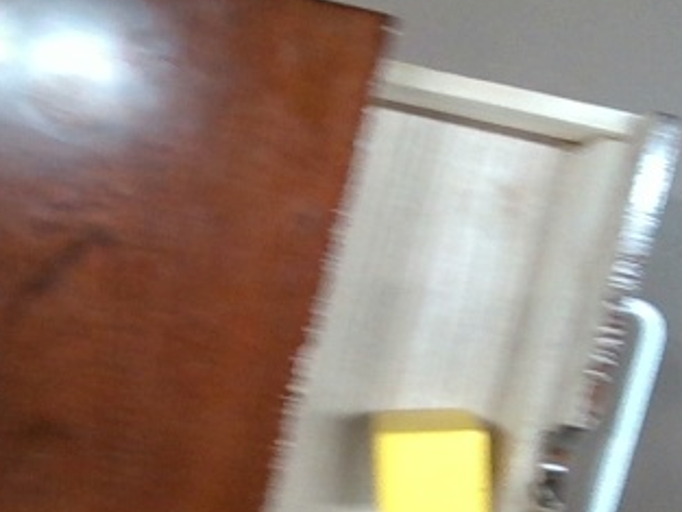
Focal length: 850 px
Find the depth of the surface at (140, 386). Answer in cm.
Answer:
Seen from the camera, the surface at (140, 386) lies at a depth of 35.7 cm.
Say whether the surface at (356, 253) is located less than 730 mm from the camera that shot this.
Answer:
Yes
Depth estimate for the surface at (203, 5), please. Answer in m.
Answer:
Measured from the camera, the surface at (203, 5) is 0.352 m away.
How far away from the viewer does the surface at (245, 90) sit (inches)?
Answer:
Measured from the camera, the surface at (245, 90) is 13.9 in away.
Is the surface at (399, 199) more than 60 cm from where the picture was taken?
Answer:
No
